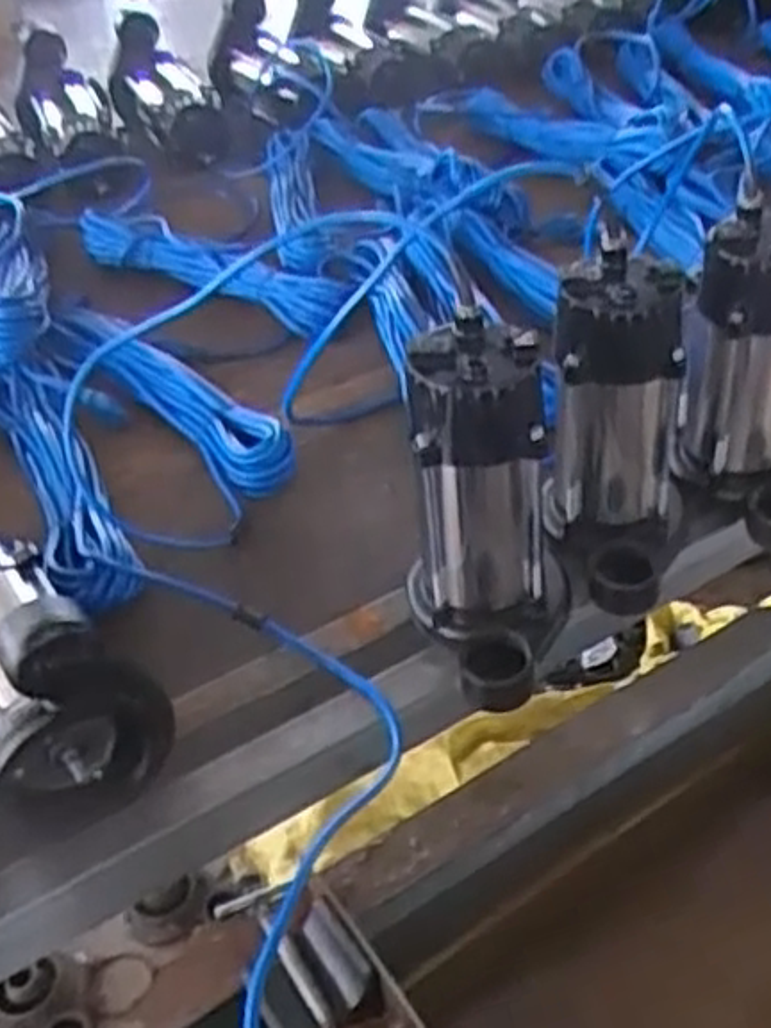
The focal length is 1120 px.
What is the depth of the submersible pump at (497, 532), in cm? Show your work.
Endpoints: (482, 310), (482, 708)
Real size ≈ 27.3 cm
Apparent size = 708 - 310 = 398 px
Distance from the camera = focal length * real size / apparent size = 1120 * 27.3 / 398 = 76.8 cm
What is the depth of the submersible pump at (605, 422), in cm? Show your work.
Endpoints: (616, 226), (611, 613)
Real size ≈ 28.8 cm
Apparent size = sqrt((616 - 611)^2 + (613 - 226)^2) = 387 px
Distance from the camera = focal length * real size / apparent size = 1120 * 28.8 / 387 = 83.3 cm
